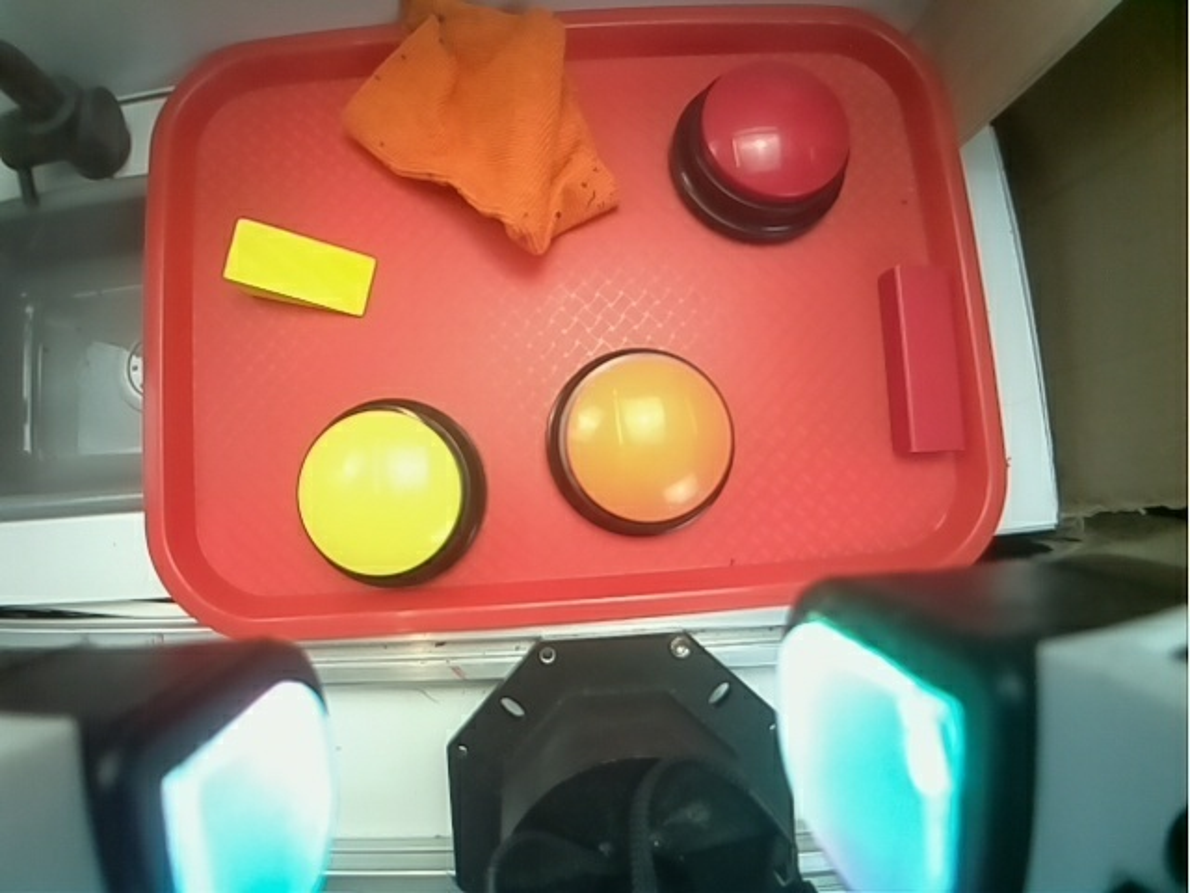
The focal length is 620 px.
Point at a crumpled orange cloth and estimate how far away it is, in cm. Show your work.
Location: (488, 112)
Edges: (396, 49), (613, 176)
Apparent size = sqrt((613 - 396)^2 + (176 - 49)^2) = 251 px
True size ≈ 12.0 cm
Depth = focal length * true size / apparent size = 620 * 12.0 / 251 = 29.6 cm
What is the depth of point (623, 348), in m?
0.298
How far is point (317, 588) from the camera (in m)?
0.288
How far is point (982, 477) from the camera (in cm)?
28.6
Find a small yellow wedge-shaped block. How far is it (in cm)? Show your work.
Location: (300, 266)
Edges: (229, 250), (369, 290)
Apparent size = sqrt((369 - 229)^2 + (290 - 250)^2) = 146 px
True size ≈ 6.4 cm
Depth = focal length * true size / apparent size = 620 * 6.4 / 146 = 27.2 cm
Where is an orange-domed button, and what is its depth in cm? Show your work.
Location: (642, 438)
Edges: (549, 442), (733, 442)
Apparent size = 733 - 549 = 184 px
True size ≈ 8.2 cm
Depth = focal length * true size / apparent size = 620 * 8.2 / 184 = 27.6 cm
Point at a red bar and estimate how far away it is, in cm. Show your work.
Location: (921, 359)
Edges: (914, 267), (930, 452)
Apparent size = sqrt((930 - 914)^2 + (452 - 267)^2) = 186 px
True size ≈ 9.1 cm
Depth = focal length * true size / apparent size = 620 * 9.1 / 186 = 30.3 cm
